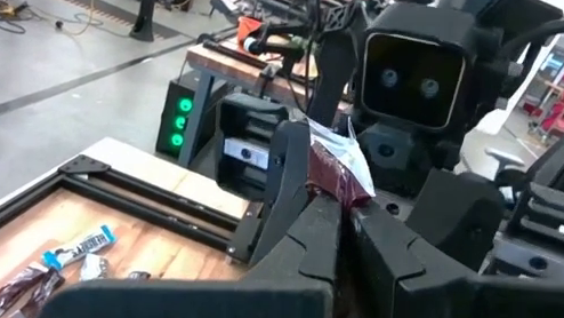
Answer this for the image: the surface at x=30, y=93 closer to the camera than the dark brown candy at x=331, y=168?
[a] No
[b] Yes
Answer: [a]
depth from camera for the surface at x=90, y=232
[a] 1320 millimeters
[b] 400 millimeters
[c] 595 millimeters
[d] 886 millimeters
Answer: [c]
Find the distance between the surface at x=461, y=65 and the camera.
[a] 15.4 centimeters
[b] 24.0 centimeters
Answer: [a]
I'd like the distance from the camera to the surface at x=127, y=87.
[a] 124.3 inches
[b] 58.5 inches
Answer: [a]
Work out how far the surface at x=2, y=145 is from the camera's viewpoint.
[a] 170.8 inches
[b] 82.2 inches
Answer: [b]
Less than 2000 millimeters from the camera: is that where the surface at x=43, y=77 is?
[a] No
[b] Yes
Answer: [a]
